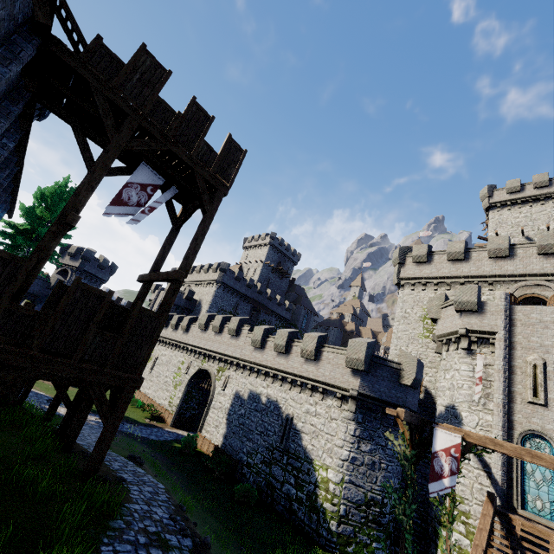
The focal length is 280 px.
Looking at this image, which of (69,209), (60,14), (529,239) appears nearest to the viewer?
(69,209)

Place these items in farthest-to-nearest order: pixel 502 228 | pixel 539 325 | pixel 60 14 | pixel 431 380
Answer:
pixel 502 228 > pixel 431 380 > pixel 539 325 > pixel 60 14

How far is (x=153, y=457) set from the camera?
1873 cm

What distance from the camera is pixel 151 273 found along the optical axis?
11664 millimetres

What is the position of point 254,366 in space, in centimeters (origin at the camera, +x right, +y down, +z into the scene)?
(-204, 797, 2466)

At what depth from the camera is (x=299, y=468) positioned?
18344mm

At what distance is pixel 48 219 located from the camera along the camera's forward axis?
26141 mm

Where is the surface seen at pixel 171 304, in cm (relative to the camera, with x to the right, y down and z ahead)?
(-381, 99, 1005)

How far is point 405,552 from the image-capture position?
9008 millimetres

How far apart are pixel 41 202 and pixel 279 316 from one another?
41.9 m

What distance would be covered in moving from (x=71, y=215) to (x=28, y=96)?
225 inches

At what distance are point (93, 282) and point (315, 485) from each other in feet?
149

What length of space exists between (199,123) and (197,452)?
24904mm

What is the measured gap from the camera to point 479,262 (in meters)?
23.5

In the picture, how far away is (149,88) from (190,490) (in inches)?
804

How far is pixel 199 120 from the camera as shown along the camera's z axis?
36.2 feet

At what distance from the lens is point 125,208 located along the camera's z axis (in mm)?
11539

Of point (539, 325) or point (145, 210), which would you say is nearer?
point (145, 210)

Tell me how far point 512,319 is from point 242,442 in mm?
21221

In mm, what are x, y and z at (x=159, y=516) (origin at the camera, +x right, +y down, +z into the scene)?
(-3305, 6744, 7805)

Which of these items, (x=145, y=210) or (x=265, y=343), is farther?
(x=265, y=343)

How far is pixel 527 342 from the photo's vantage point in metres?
16.9

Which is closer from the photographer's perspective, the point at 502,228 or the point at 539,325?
the point at 539,325
